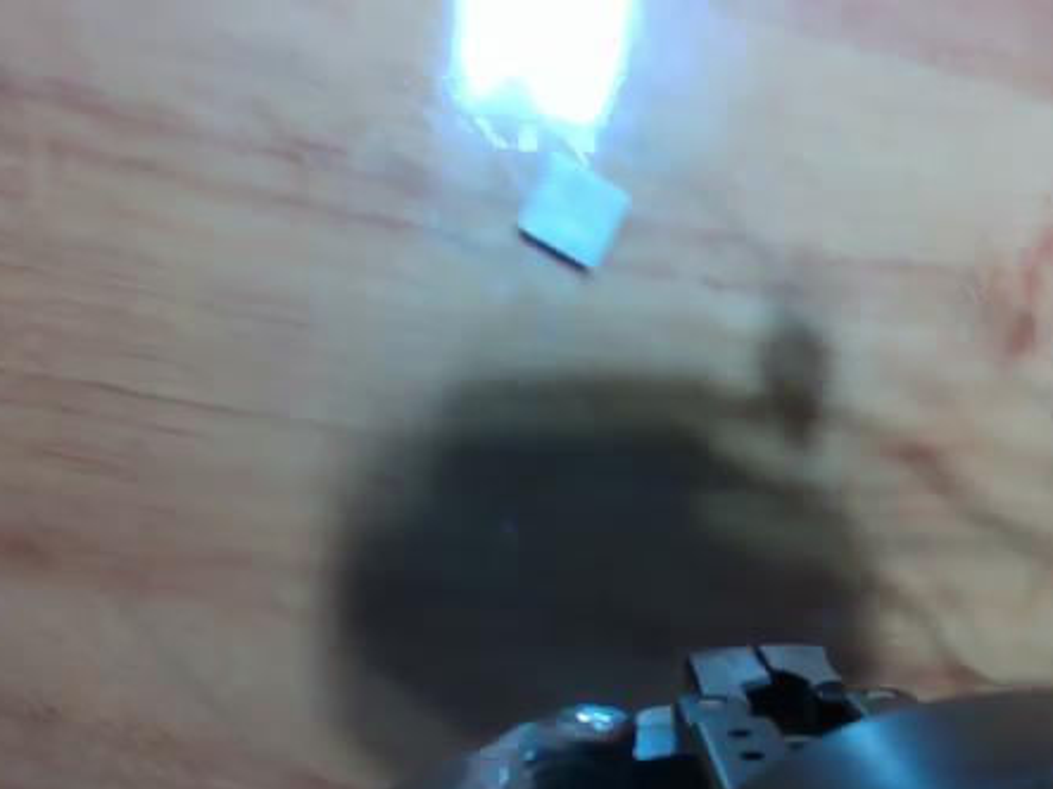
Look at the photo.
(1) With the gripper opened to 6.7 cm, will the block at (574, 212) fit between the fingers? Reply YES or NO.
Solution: YES
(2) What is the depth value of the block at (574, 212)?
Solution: about 0.39 m
